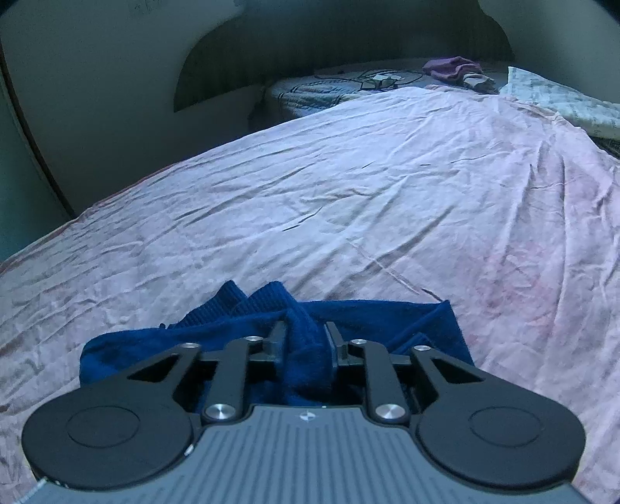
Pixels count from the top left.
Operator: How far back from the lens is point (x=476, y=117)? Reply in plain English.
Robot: It's about 39.3cm away.
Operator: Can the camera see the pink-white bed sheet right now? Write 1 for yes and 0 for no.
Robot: 1
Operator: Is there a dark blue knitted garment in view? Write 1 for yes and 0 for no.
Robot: 1
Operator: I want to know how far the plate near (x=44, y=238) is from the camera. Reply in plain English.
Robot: This image doesn't seem to have a plate in it.
